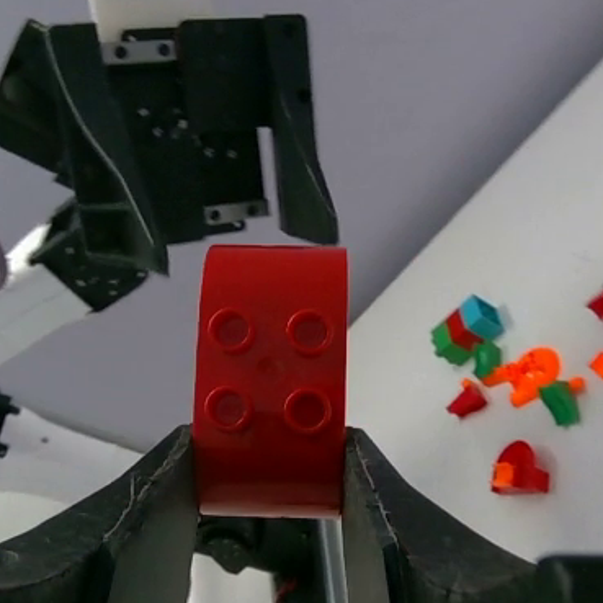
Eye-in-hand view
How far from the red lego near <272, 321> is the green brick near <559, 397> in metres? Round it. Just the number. 0.40
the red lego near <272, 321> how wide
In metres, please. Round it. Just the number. 0.03
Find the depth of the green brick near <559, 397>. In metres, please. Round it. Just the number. 0.48
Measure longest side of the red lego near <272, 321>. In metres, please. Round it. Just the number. 0.06
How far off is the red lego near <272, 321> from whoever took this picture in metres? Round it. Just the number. 0.14
